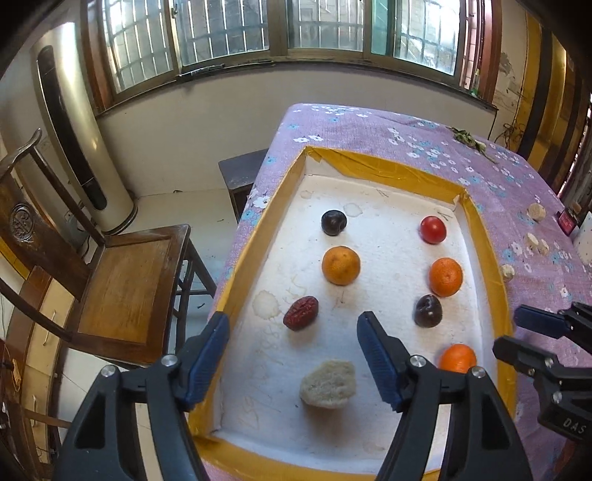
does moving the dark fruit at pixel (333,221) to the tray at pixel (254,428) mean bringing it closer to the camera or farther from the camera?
Closer

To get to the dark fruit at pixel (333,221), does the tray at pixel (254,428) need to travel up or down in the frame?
Up

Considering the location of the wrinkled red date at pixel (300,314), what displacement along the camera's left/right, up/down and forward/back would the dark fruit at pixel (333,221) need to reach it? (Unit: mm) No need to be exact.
33 mm left / 74 mm down / 55 mm back

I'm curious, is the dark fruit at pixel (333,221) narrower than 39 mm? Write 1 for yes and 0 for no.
1

